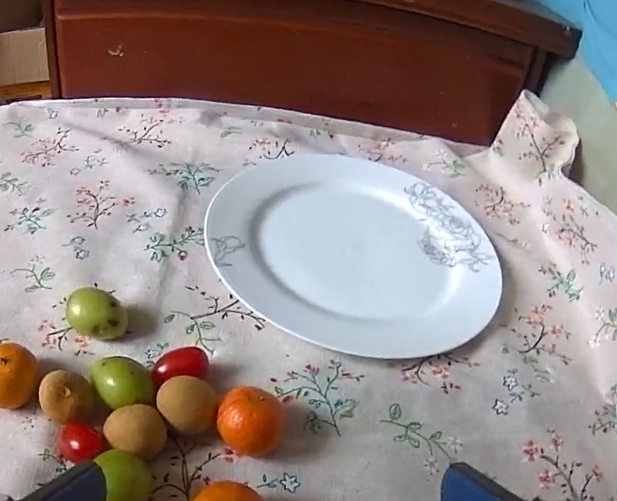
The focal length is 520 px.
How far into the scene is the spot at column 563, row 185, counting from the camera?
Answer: approx. 346 millimeters
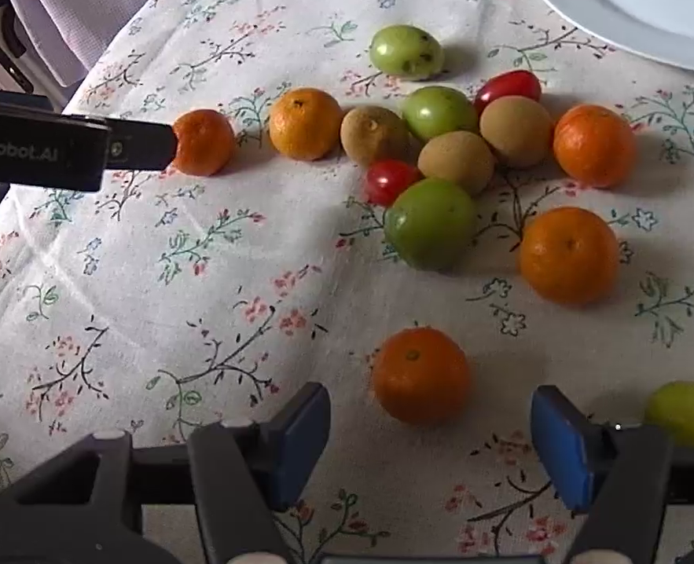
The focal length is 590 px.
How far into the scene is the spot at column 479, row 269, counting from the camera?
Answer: approx. 206 millimeters
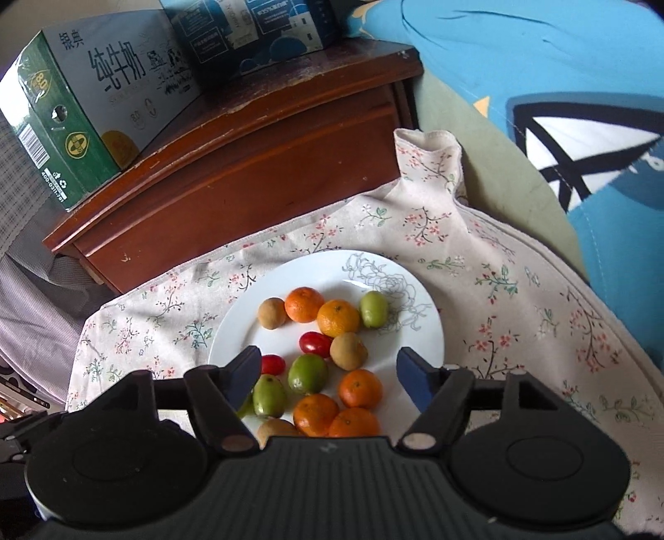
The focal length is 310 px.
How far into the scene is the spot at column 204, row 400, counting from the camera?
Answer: approx. 73 millimeters
